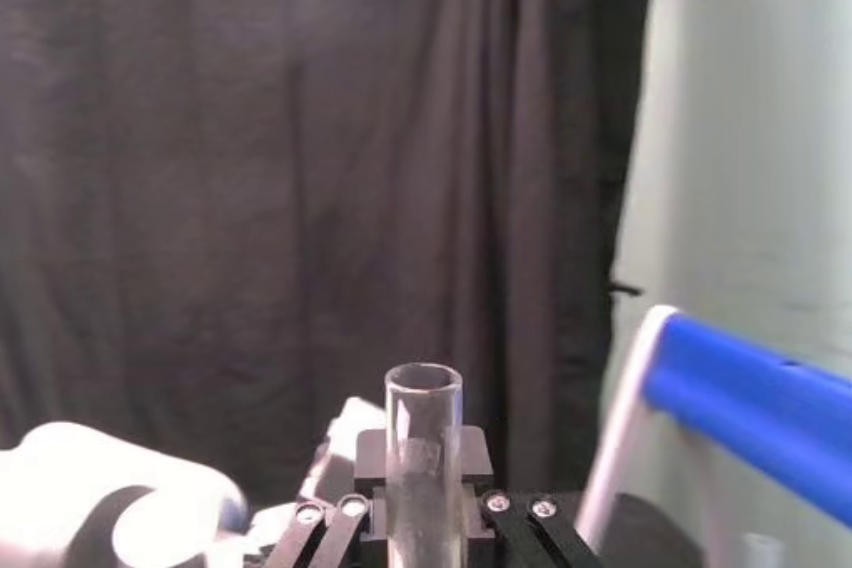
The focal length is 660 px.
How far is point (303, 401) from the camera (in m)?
1.273
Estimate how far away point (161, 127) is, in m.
1.245
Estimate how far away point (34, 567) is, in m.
0.398
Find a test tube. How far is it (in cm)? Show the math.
Pixel: (413, 557)
Opposite edges: (387, 473), (460, 472)
Apparent size = √((460 - 387)² + (473 - 472)²) = 73 px
Real size ≈ 1.7 cm
Distance from the camera = focal length × real size / apparent size = 660 × 1.7 / 73 = 15.4 cm
